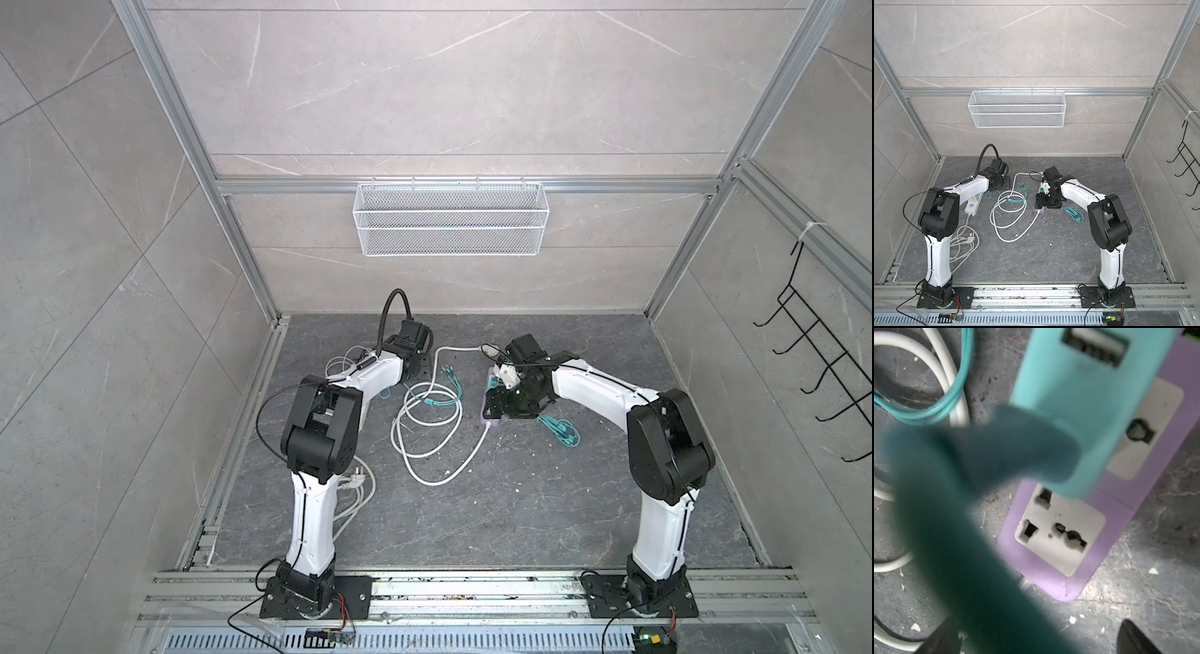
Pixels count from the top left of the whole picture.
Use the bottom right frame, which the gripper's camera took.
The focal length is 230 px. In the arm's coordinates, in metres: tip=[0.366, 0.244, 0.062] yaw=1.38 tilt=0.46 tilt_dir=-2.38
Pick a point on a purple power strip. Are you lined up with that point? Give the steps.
Purple power strip: at (1117, 507)
Spot straight below the gripper: (1051, 598)
Offset right in the image ~ 0.029 m
Offset up in the image ~ 0.046 m
Image right, in the arm's axes = (cos(yaw), sin(yaw)) = (cos(1.38), sin(1.38)) = (0.190, 0.982)
Image up, in the arm's axes = (-sin(yaw), cos(yaw)) = (-0.982, 0.190)
Move = offset right * image right + offset up * image up = 0.029 * (0.190, 0.982) + 0.046 * (-0.982, 0.190) = (-0.040, 0.037) m
Goal = tip + move = (0.366, 0.244) + (-0.040, 0.037) = (0.326, 0.281) m
Length of the move = sqrt((-0.040)**2 + 0.037**2) = 0.054 m
Lined up (within 0.02 m)? 0.054 >= 0.02, so no
